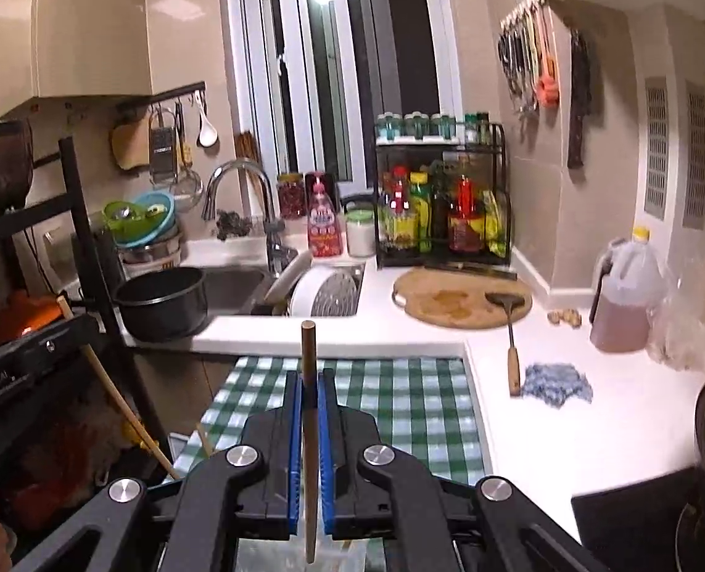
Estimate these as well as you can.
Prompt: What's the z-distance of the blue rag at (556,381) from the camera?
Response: 54.6 centimeters

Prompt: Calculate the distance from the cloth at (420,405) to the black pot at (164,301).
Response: 54.5 centimeters

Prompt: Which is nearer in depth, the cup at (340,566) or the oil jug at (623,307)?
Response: the cup

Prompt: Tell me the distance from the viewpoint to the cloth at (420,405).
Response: 64.5 centimeters

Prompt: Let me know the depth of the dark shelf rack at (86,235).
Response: 68.8 centimeters

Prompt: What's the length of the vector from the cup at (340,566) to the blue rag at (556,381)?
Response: 44.5 centimeters

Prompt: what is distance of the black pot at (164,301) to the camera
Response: 71.4 centimeters

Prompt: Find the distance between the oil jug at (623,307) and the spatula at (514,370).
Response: 26.8 centimeters

